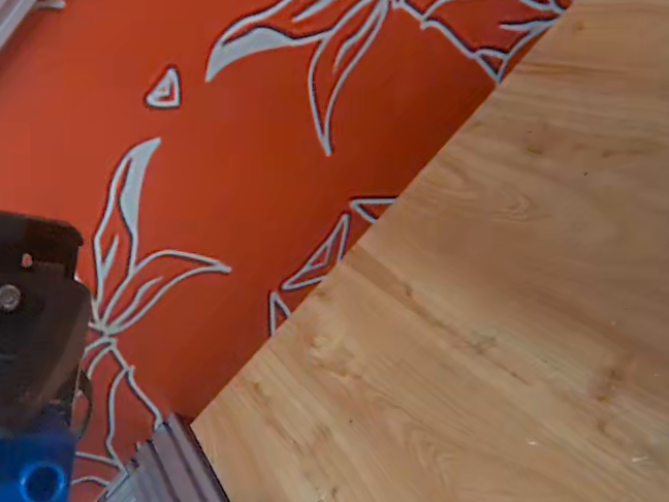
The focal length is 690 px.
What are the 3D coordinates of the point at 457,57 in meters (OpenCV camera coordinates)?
(0.123, -0.197, 0.869)

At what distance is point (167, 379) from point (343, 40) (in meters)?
0.40

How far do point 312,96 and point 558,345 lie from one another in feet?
1.18

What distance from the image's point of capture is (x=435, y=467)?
576mm

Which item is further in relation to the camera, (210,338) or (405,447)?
(210,338)

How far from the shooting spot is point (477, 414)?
0.59 metres

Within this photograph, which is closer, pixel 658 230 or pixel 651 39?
pixel 658 230

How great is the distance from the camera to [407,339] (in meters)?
0.68

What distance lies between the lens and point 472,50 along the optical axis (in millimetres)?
875

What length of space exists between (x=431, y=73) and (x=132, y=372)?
1.515 ft

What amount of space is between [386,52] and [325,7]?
8.8cm

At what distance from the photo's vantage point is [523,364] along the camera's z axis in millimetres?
594

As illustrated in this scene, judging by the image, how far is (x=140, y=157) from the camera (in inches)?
28.12

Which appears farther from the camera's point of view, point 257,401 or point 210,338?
point 210,338

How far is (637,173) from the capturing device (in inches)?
25.75

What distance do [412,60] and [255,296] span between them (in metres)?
0.30

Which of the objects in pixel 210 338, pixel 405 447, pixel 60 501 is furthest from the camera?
pixel 210 338

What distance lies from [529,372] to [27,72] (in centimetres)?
50.3

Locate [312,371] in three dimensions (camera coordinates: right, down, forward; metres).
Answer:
(-0.027, 0.116, 0.724)

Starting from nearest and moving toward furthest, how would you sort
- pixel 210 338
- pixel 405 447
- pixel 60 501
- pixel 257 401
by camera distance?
pixel 60 501, pixel 405 447, pixel 257 401, pixel 210 338

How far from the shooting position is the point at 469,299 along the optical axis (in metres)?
0.67

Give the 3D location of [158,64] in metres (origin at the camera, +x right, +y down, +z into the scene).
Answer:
(-0.179, -0.174, 0.695)

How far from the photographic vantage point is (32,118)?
64.5cm
